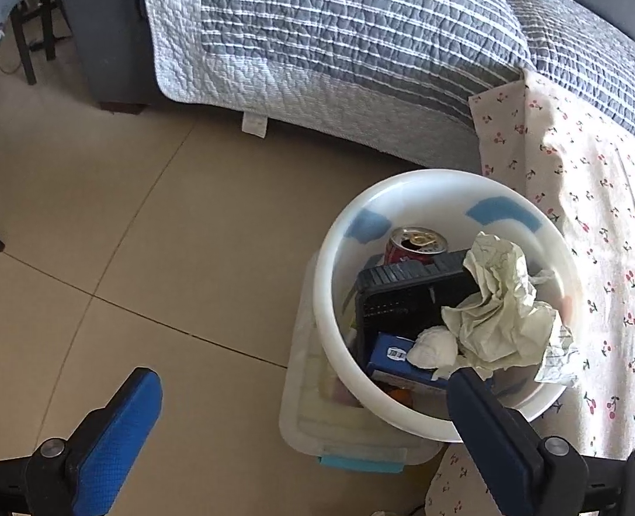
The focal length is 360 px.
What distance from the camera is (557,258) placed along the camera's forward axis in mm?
210

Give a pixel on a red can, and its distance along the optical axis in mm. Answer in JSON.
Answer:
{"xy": [416, 243], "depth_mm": 267}

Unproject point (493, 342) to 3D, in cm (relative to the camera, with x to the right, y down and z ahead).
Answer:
(10.3, 4.8, 18.6)

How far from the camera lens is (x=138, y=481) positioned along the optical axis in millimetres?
361

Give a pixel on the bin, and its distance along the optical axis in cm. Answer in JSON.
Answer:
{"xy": [334, 343], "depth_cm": 19.1}

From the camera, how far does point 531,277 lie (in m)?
0.222

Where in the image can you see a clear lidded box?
(311, 419)

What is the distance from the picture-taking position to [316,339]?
1.179 ft

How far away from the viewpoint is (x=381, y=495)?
1.286ft

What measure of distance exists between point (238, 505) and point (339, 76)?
22.96 inches

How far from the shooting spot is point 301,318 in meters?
0.375

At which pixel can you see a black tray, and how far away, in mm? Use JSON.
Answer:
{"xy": [410, 291], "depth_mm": 213}

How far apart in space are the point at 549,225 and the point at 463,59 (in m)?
0.269

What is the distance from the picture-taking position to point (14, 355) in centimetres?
40.0

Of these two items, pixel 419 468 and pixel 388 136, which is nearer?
pixel 419 468

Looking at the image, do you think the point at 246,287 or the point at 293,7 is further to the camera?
the point at 246,287

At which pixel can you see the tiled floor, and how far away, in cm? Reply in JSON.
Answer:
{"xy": [24, 285], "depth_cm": 45.4}

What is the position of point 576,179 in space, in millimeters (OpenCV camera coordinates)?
(241, -74, 263)

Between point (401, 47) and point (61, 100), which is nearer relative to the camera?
point (401, 47)

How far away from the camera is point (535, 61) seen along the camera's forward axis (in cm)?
34.8

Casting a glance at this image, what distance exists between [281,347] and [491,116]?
40.7 centimetres

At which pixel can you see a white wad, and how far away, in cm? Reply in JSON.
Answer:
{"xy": [430, 346], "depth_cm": 21.0}

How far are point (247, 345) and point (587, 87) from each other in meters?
0.591
